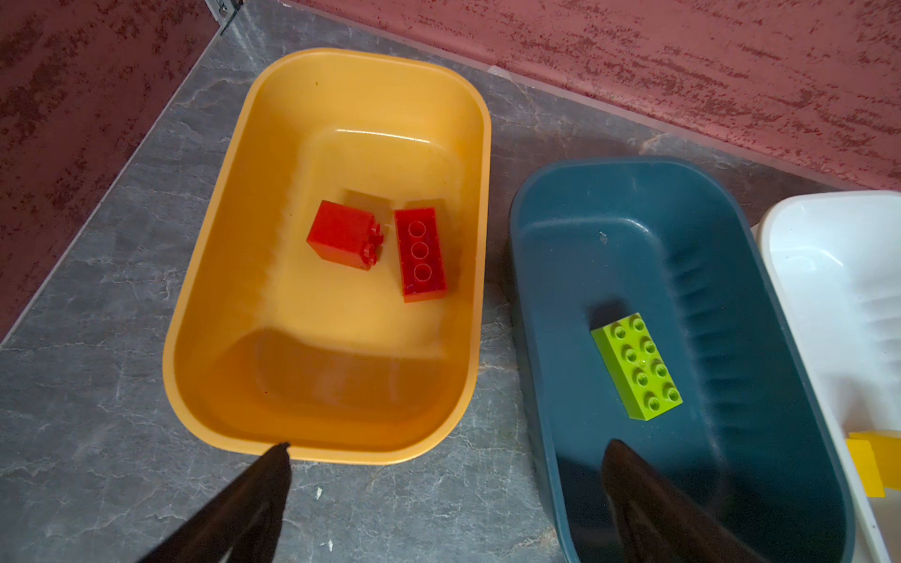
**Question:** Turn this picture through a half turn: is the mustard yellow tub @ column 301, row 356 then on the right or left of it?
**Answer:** right

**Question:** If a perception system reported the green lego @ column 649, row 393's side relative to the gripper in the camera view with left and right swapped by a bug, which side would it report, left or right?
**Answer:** left

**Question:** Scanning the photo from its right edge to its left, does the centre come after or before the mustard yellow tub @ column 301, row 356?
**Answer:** before

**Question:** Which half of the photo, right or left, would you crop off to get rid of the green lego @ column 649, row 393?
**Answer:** right

